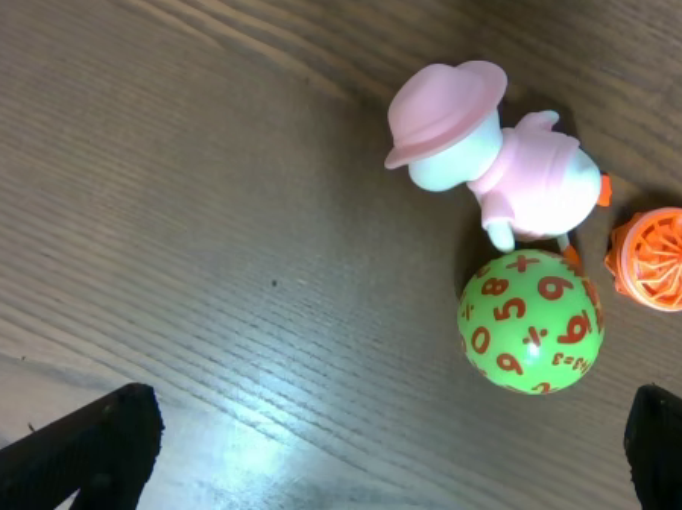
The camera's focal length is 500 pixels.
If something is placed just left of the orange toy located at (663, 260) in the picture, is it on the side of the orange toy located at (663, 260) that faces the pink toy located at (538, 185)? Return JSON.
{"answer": "yes"}
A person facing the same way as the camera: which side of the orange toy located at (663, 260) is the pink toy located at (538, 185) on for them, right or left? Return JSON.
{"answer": "left"}
